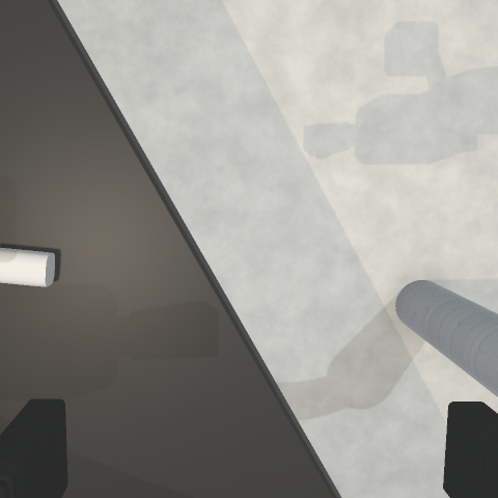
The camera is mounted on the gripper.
How far is the plug from the end of the gripper fingers? Reply in plain English. Roughly 0.192m.
In the wrist camera image, does the gripper need to move up or down to point straight at the point at <59, 92>? Reply in plain English. Up, toward the point at <59, 92>.
How far in front of the tool tip does the point at <288, 435> sit along the gripper's pointing direction, ignoring sideways offset? Reply in plain English. Roughly 0.171m ahead of the tips.
Which side would I find the point at <59, 92> on relative to my fingers, left or right? Reply in plain English. Left.
What forward distance along the approach axis separates the fingertips from the point at <59, 92>? Reply in plain English. Looks like 0.168m.
how much to nudge the hand left or right for the point at <288, 435>
Reply in plain English. It comes to 0.034m right.
